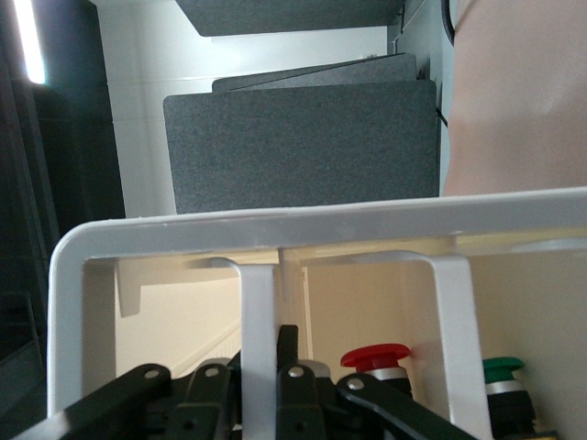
### I need to know which is nearer the camera, point x=130, y=271 or point x=356, y=421.
Point x=356, y=421.

### I need to know which is nearer the camera, point x=486, y=217 or point x=359, y=330.
Point x=486, y=217.

### I need to know which is nearer the camera, point x=91, y=421 or the thin white handle bar at x=259, y=348.
Point x=91, y=421.

### I need to know which is nearer the camera, point x=516, y=385 or point x=509, y=175.
Point x=516, y=385.

### Can you measure the thin white handle bar at x=259, y=348 to point x=130, y=271?
6.3 centimeters.

